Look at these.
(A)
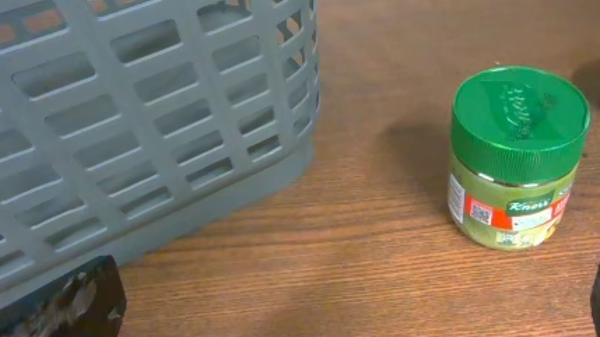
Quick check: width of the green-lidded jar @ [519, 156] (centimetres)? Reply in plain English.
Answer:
Best guess: 6.0 cm.
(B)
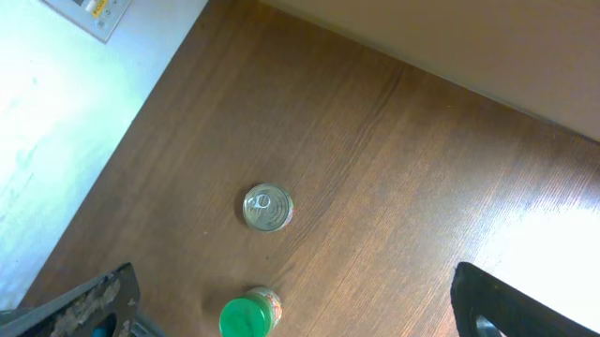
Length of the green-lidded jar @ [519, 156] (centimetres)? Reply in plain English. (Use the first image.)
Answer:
Maybe 10.0 cm.
